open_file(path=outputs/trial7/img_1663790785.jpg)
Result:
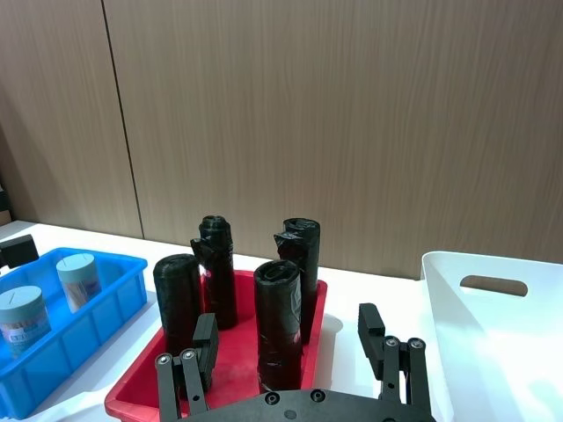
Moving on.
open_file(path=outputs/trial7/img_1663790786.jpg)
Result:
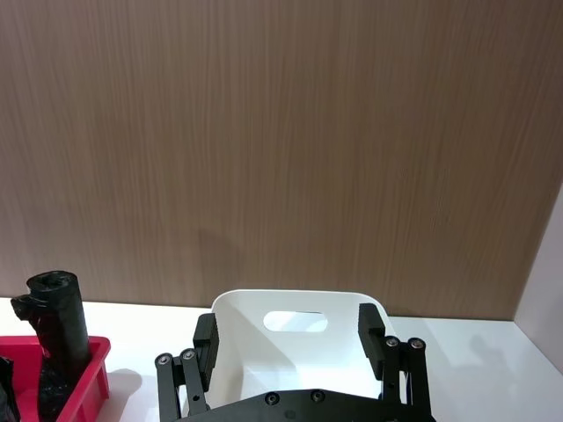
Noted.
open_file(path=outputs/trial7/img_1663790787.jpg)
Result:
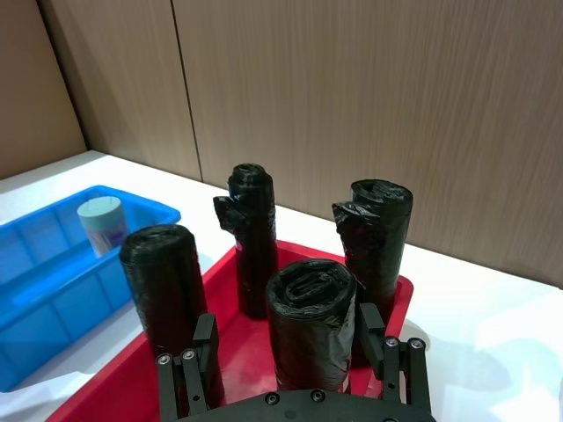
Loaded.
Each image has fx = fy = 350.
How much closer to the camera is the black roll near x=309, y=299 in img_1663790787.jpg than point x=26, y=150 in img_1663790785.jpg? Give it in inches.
23.7 in
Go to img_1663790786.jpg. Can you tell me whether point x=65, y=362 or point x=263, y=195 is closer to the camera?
point x=65, y=362
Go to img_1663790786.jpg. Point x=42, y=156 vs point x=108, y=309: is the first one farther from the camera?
no
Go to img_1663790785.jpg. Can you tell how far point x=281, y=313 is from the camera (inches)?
12.6 in
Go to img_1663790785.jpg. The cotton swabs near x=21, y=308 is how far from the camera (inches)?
15.8 in
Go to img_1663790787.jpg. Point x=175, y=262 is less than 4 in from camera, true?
no
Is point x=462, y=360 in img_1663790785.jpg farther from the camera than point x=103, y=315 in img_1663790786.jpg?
no
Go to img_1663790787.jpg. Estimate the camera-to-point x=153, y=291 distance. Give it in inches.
8.3 in
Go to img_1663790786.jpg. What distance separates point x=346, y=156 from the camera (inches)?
18.2 in
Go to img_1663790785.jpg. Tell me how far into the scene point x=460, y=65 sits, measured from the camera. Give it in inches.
18.5 in
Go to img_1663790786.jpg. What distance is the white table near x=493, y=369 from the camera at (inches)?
18.2 in
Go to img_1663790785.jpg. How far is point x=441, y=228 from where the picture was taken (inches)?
22.0 in
